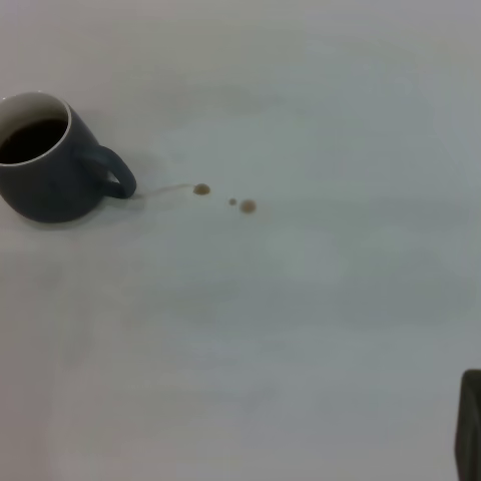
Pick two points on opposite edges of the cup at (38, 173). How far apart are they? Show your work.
True span: about 9.8 cm
Opposite edges: (8, 203), (86, 127)
Apparent span = sqrt((86 - 8)^2 + (203 - 127)^2) = 109 px
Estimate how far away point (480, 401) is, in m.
0.108
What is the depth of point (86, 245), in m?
0.550
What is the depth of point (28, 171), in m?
0.496
